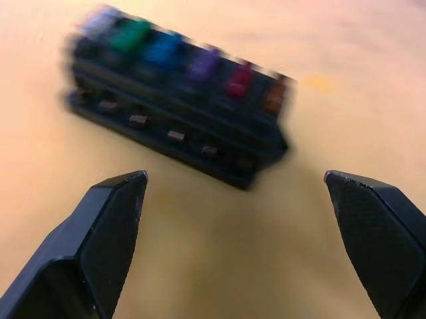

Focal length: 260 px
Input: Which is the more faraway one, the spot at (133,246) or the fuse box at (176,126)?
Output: the fuse box at (176,126)
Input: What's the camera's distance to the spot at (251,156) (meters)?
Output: 0.118m
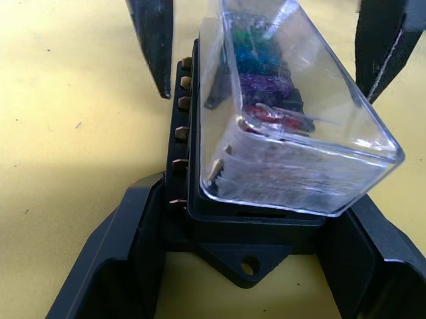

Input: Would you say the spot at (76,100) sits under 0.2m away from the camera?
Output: yes
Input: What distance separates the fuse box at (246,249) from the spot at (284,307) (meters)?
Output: 0.025m
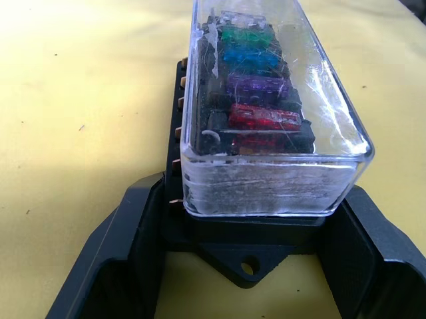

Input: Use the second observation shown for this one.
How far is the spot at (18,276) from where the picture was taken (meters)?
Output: 0.080m
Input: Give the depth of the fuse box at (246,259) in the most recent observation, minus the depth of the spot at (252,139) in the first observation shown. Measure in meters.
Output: -0.035m
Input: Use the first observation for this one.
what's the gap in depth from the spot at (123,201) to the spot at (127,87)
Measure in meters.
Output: 0.037m
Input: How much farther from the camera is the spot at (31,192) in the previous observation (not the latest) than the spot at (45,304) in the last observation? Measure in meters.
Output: 0.022m
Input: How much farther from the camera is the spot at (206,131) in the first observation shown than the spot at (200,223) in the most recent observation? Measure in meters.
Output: 0.046m
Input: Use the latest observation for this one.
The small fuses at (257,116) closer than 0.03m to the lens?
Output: no
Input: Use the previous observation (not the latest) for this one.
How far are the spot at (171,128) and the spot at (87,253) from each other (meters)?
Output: 0.051m
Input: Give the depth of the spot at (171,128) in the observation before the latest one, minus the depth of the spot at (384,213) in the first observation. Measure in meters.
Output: 0.029m
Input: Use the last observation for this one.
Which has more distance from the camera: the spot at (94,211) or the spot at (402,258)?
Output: the spot at (94,211)
